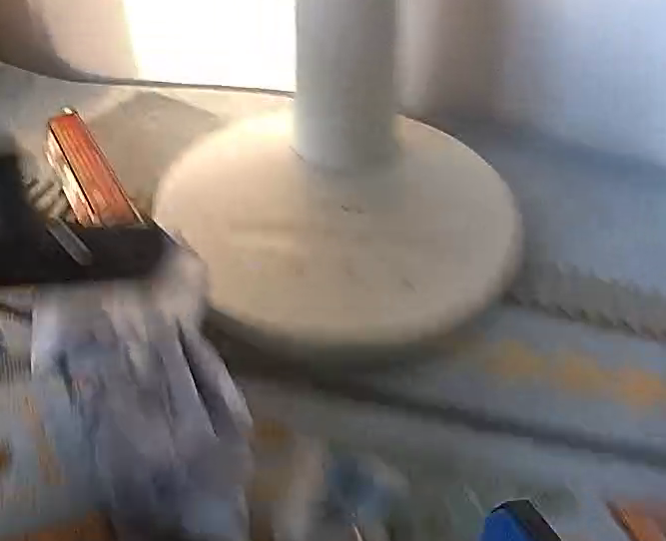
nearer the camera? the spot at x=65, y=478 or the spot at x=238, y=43 the spot at x=65, y=478
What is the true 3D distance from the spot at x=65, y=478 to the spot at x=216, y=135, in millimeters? 197 mm
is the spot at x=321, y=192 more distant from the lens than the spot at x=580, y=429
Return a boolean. true
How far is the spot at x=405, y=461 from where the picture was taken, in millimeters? 185 mm
